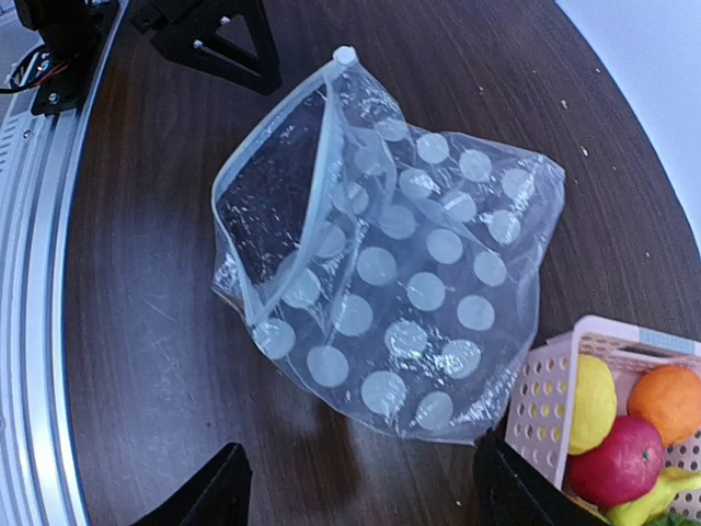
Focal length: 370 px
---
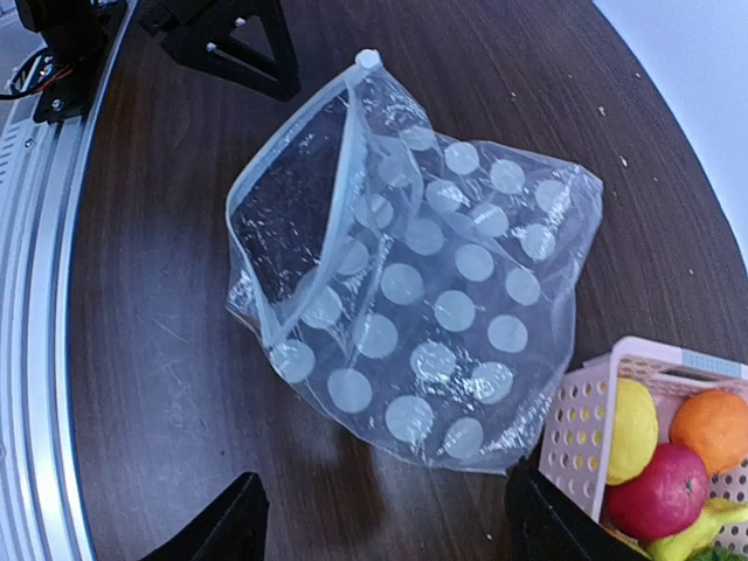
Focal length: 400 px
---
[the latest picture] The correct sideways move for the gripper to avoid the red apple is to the left.
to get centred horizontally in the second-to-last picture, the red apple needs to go left.
